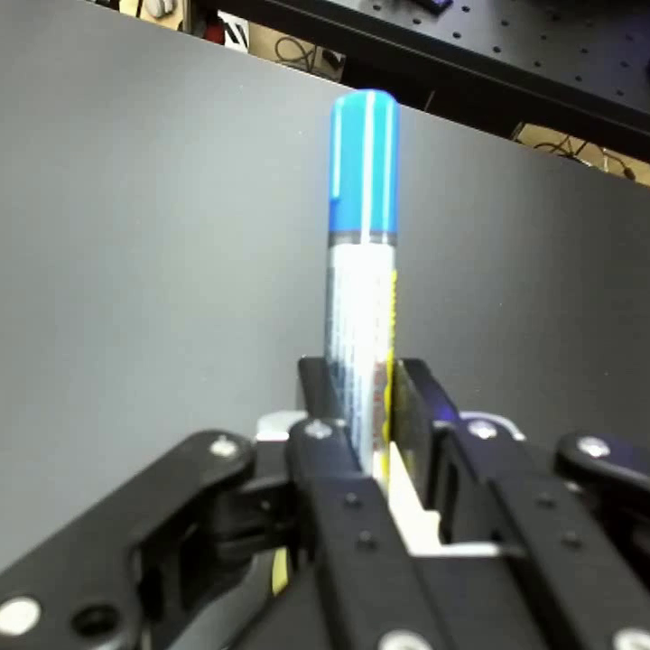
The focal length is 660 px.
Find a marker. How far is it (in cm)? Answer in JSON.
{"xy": [362, 289], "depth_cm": 16.4}
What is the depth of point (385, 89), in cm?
52.0
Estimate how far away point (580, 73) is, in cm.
47.3
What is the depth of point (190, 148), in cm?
41.3
